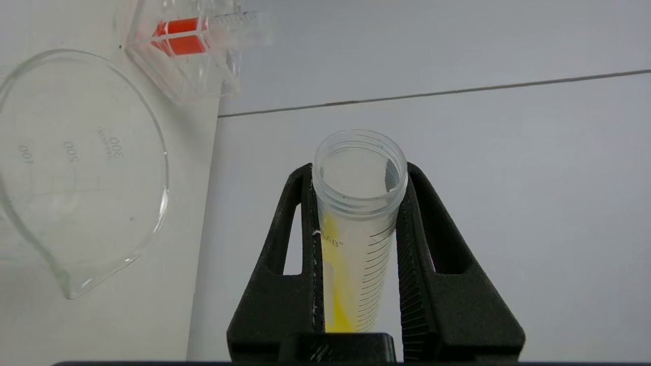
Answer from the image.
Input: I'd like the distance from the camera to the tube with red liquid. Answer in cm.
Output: About 29.4 centimetres.
